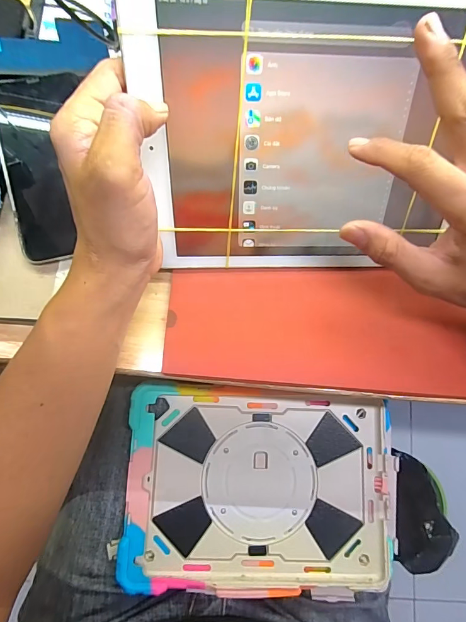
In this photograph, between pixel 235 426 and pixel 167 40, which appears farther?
pixel 235 426

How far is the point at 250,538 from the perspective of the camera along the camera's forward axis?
0.35m

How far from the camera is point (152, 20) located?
0.20 meters

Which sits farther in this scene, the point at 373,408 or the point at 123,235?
the point at 373,408

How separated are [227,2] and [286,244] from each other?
0.476 ft

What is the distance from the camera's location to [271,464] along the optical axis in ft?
1.20

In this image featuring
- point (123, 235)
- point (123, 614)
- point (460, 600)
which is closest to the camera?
point (123, 235)

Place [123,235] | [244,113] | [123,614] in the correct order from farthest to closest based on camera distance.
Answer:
[123,614] > [244,113] > [123,235]

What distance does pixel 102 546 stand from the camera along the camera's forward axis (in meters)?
0.35

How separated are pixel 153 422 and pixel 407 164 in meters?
0.31

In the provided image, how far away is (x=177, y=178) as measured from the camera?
245 mm

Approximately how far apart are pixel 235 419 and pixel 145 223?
0.24 m

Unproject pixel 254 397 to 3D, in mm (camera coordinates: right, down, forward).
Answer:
(22, 89, 374)

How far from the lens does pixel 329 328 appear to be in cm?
27.6

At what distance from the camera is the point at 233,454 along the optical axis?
14.42 inches

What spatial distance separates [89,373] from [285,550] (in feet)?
0.87

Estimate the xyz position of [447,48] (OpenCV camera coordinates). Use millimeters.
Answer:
(110, -133, 183)

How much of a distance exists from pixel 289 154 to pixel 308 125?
20mm

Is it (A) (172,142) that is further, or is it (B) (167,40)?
(A) (172,142)

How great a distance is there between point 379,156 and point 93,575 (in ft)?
1.39

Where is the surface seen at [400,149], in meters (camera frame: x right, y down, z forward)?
(0.095, -0.091, 0.203)

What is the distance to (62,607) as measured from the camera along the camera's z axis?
1.132 ft

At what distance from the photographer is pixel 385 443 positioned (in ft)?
1.21
